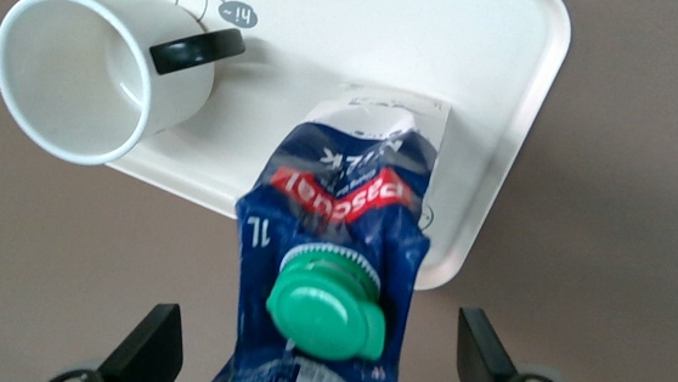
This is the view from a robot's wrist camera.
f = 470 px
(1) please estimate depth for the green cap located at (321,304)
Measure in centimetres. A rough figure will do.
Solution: 13 centimetres.
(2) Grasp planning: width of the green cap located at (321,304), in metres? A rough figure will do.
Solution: 0.03 metres.
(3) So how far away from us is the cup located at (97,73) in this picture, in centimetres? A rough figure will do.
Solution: 32 centimetres.
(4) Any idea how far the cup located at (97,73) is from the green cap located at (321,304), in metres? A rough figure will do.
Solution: 0.27 metres.
